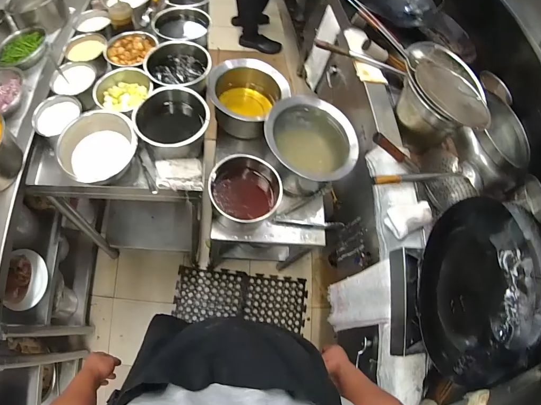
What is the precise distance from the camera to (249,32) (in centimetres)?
192.0

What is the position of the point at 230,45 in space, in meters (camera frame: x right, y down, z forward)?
(-0.204, -1.015, 1.942)

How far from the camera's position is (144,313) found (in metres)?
1.25

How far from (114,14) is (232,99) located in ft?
1.66

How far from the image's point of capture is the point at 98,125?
60.5 centimetres

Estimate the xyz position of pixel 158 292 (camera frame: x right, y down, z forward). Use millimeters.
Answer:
(-461, 383, 1286)

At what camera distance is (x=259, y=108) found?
1.13 metres

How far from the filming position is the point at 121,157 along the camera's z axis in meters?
0.60

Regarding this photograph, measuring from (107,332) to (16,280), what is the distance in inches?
24.36

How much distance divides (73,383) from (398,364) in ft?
2.22

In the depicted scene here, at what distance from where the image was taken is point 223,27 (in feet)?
6.38

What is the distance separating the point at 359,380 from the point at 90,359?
53.2 cm

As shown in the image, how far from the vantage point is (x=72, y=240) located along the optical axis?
1142 mm

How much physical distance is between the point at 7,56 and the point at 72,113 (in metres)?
0.28

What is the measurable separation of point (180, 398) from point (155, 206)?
41.55 inches

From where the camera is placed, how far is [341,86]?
1147mm

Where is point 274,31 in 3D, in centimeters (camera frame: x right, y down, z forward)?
(9.5, -115.5, 201.9)

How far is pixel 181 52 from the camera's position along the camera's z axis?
28.49 inches
